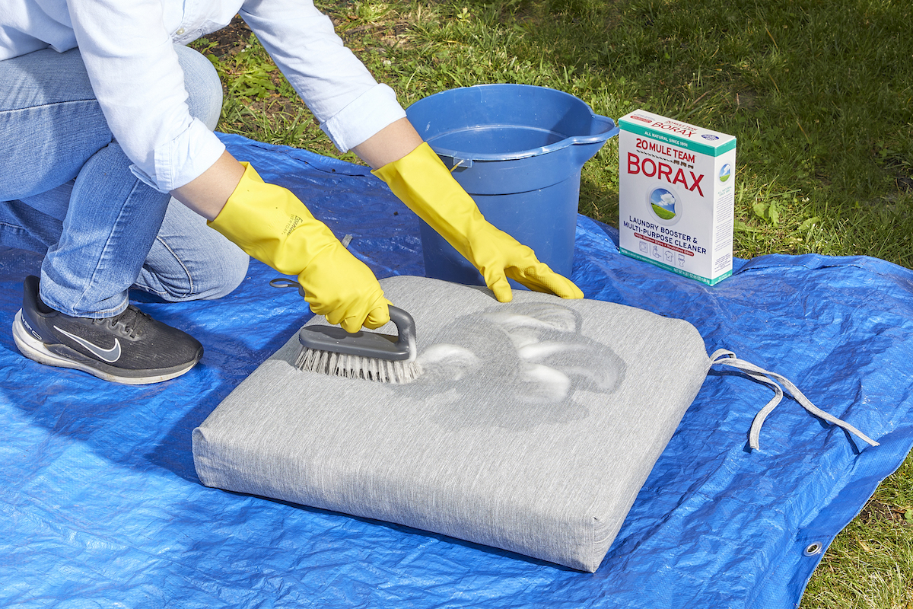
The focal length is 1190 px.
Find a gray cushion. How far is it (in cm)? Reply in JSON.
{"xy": [471, 422], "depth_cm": 139.6}
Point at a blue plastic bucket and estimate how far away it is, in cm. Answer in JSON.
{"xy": [512, 166], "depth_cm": 162.6}
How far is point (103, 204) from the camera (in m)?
1.517
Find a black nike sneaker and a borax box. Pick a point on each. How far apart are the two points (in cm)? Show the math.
Black nike sneaker: pixel (102, 342), depth ≈ 161.3 cm
Borax box: pixel (676, 196), depth ≈ 178.3 cm
Offset in the image plane ≈ 83.6 cm
Depth offset = 178.3 - 161.3 = 17.0 cm
Distance = √(offset in the image plane² + depth offset²) = √(83.6² + 17.0²) = 85.3 cm
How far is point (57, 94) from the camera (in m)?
1.455
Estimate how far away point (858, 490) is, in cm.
146.5
